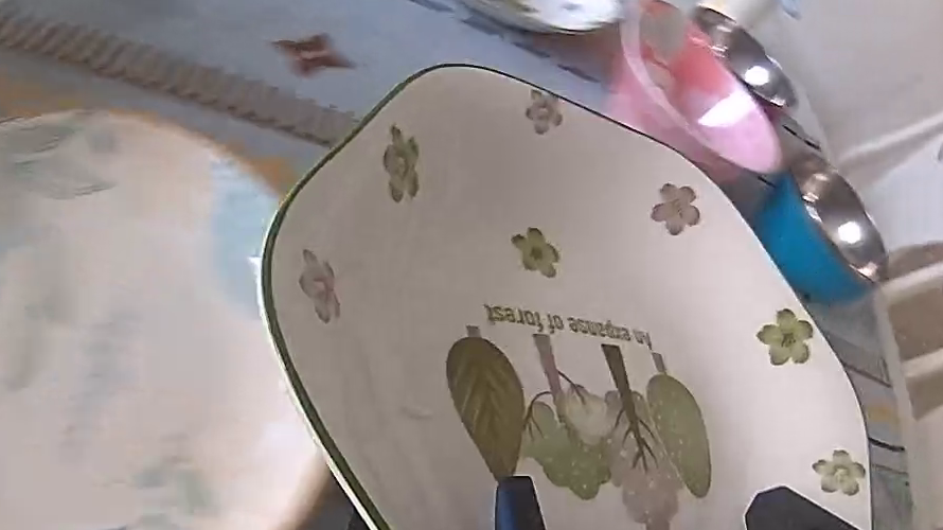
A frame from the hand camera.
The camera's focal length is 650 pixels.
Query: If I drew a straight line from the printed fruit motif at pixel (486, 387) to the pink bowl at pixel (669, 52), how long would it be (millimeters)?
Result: 395 millimeters or so.
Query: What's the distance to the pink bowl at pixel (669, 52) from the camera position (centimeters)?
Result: The camera is 43.7 centimeters from the pink bowl at pixel (669, 52).
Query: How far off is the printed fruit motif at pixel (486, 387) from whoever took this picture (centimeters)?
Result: 15.2 centimeters from the camera.
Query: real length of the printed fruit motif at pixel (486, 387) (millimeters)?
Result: That's around 32 millimeters.
